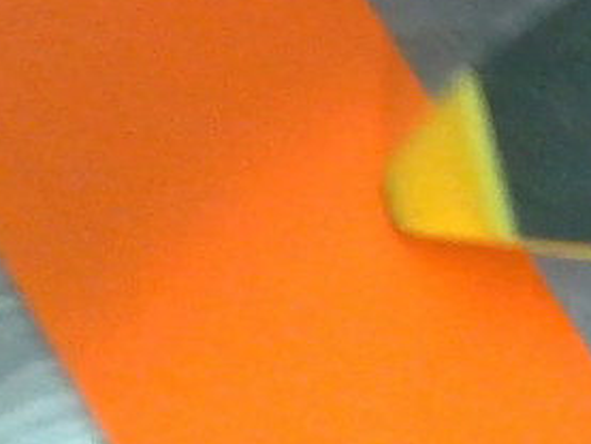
[request] For this image, is point (278, 146) less than 13 in away from the camera? Return a boolean.
[reply] true
[request] What is the depth value of point (508, 199) in inches? Number only.
[reply] 6.3
[request] which one is more distant point (41, 86) or point (572, 289)
[reply] point (572, 289)
[request] Which one is more in the foreground, point (11, 291) or point (574, 150)?
[reply] point (574, 150)
